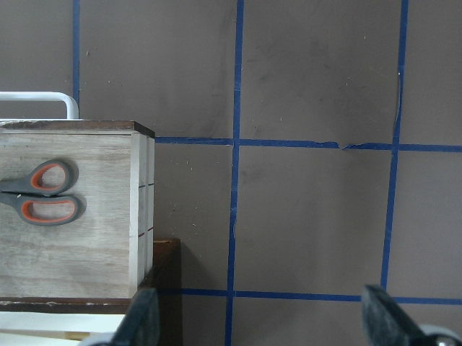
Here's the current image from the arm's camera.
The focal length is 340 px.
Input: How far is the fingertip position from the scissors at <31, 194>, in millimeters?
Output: 341 mm
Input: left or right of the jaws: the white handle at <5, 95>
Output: left
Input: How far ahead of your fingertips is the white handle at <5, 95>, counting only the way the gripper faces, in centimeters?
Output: 22.6 cm
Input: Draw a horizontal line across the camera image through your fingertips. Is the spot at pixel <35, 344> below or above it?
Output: below
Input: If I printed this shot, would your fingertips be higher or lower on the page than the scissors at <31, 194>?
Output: lower
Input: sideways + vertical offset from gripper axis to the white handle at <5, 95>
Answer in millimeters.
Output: left 269 mm, up 123 mm
